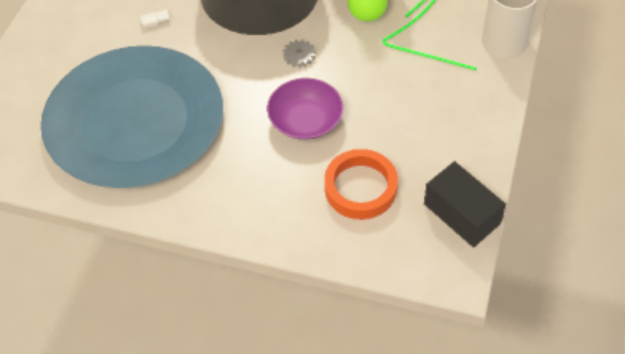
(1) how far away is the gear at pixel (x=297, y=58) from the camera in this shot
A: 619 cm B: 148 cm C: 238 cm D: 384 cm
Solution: B
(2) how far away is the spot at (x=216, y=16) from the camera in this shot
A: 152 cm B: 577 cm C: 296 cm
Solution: A
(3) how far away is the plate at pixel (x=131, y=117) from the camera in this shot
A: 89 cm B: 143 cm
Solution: B
